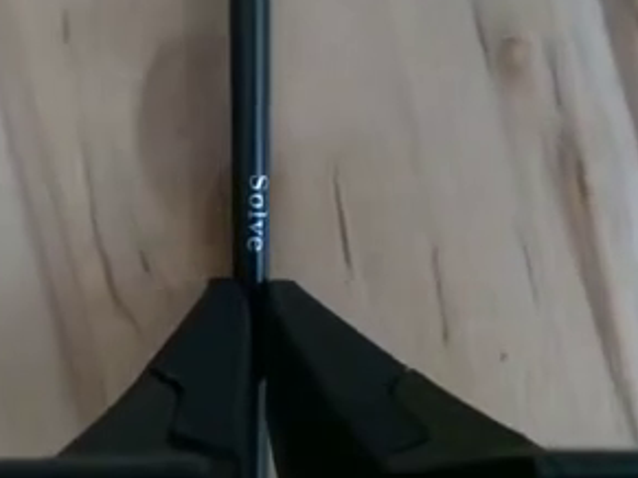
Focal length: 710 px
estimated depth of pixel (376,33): 0.092 m
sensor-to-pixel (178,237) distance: 0.091 m
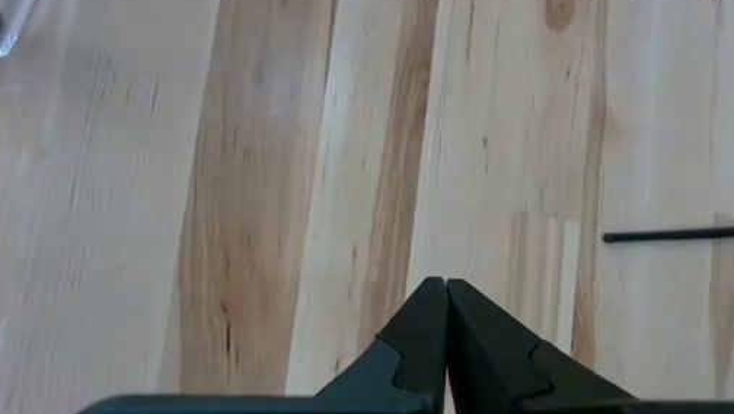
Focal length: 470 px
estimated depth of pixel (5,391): 0.155 m
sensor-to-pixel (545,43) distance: 0.226 m
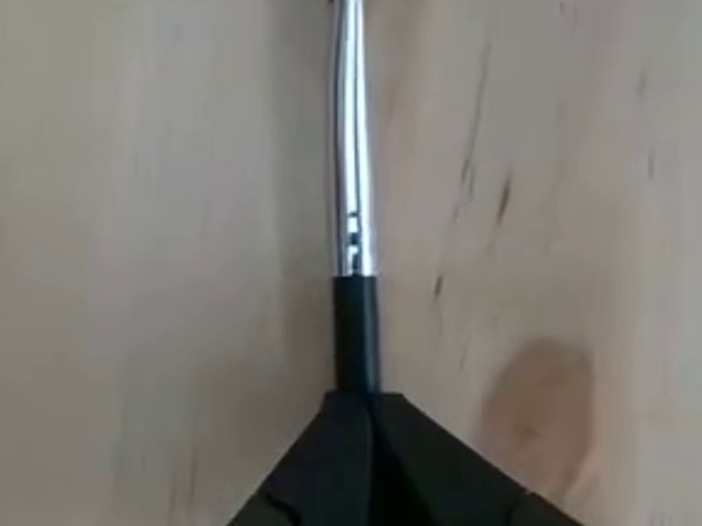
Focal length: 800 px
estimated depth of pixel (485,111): 0.116 m
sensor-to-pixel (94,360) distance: 0.108 m
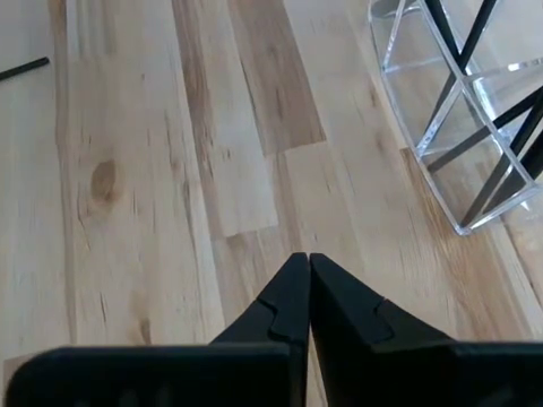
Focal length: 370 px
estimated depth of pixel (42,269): 0.233 m
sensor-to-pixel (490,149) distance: 0.235 m
